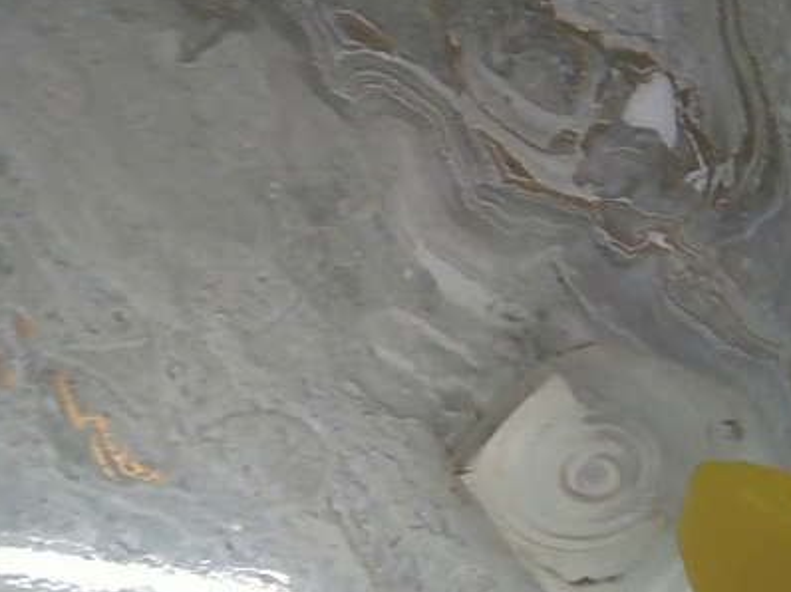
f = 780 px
Under 0.06 meters from my fingertips to the bottle at (589, 479)?
Options: Yes | No
No
